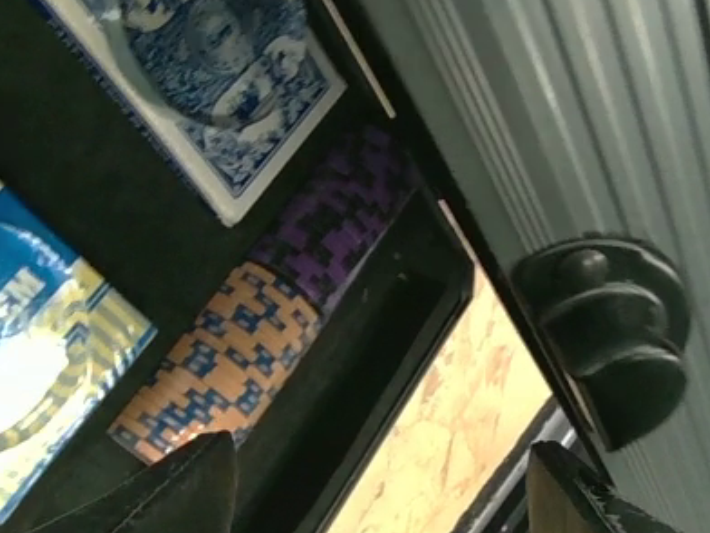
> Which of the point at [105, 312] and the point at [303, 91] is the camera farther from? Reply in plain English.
Depth comparison of the point at [105, 312] and the point at [303, 91]: the farther is the point at [303, 91].
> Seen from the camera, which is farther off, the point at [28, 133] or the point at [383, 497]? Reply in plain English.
Comparing the point at [28, 133] with the point at [383, 497], the object at greater depth is the point at [383, 497].
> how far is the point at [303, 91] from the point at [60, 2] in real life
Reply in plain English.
The distance of the point at [60, 2] from the point at [303, 91] is about 8.1 cm.
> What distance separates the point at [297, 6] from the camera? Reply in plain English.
Seen from the camera, the point at [297, 6] lies at a depth of 25.0 cm.
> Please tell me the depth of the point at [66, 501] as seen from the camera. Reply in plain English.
By my estimate, the point at [66, 501] is 23.3 cm from the camera.
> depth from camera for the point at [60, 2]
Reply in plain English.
Looking through the camera, the point at [60, 2] is about 20.3 cm away.
